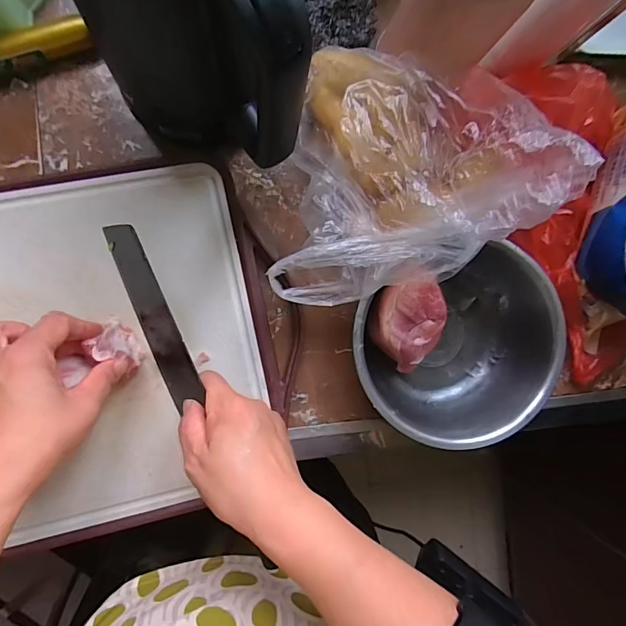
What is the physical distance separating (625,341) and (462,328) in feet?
0.593

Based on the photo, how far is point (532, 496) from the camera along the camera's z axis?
1125 millimetres

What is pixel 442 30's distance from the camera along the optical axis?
0.357 metres

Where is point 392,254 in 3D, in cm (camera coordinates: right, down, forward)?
(5.8, -4.3, 31.5)

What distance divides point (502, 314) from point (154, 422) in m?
0.333

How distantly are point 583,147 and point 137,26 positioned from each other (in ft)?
0.911

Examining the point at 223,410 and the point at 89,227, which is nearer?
the point at 223,410

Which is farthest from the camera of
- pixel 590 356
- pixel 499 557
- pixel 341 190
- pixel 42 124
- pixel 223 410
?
pixel 499 557

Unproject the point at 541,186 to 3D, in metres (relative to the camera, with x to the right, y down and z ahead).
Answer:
(0.146, -0.081, 0.279)

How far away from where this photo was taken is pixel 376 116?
1.073 ft

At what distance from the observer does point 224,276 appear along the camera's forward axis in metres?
0.384

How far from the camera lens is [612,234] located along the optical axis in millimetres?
379

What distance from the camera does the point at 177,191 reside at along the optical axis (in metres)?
0.378

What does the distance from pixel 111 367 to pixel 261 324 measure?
126 mm

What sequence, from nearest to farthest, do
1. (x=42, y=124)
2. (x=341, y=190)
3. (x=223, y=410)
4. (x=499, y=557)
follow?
1. (x=223, y=410)
2. (x=341, y=190)
3. (x=42, y=124)
4. (x=499, y=557)

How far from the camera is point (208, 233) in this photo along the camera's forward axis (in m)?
0.382

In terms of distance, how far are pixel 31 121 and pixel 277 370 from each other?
300 millimetres

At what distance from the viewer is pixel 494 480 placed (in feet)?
4.312

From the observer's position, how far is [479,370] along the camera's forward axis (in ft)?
1.404

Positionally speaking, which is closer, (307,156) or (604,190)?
(307,156)

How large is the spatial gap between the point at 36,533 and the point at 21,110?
34.8cm

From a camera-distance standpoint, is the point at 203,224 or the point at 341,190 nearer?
the point at 341,190

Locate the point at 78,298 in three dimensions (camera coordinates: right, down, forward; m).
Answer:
(-0.195, -0.012, 0.363)
